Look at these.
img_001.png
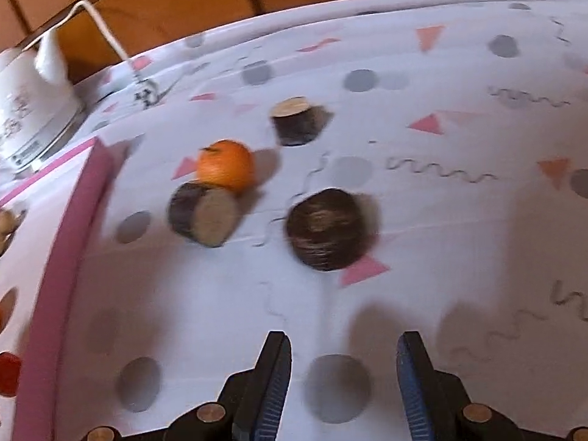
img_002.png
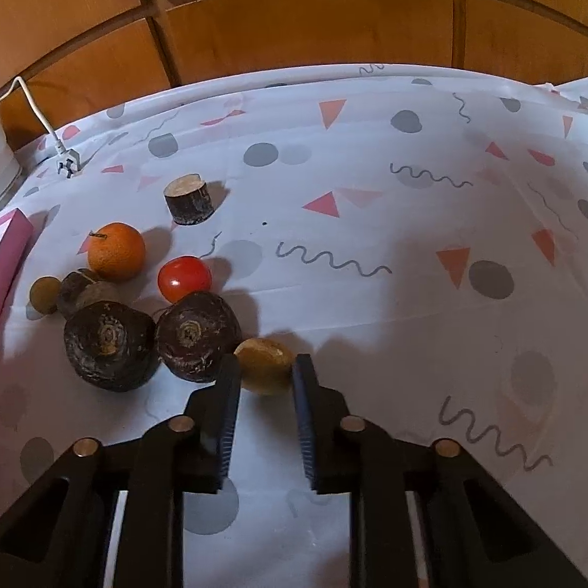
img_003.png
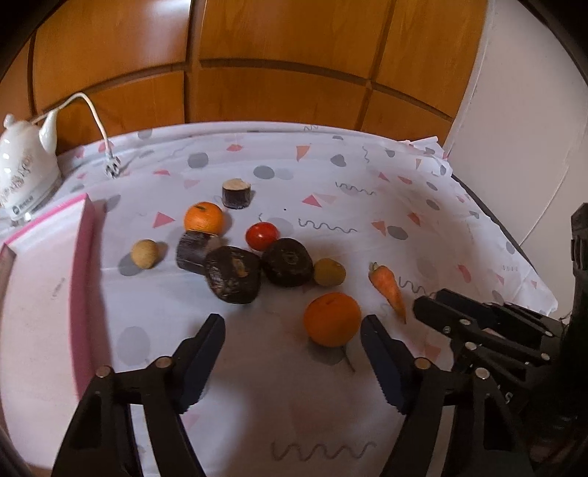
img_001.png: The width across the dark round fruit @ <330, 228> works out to four centimetres.
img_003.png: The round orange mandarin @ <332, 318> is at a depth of fourteen centimetres.
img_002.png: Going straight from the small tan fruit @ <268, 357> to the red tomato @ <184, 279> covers seven centimetres.
